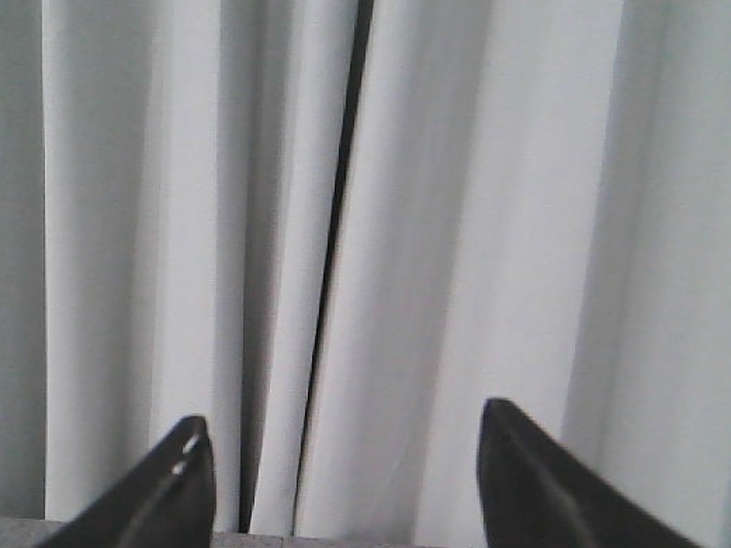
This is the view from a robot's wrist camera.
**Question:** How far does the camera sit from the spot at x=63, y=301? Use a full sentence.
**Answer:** The spot at x=63, y=301 lies at roughly 617 millimetres from the camera.

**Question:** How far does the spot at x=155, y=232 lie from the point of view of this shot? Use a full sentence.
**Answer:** The distance between the lens and the spot at x=155, y=232 is 632 millimetres.

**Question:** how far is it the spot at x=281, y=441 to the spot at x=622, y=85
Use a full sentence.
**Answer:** Measured in 3D, the distance from the spot at x=281, y=441 to the spot at x=622, y=85 is 430 millimetres.

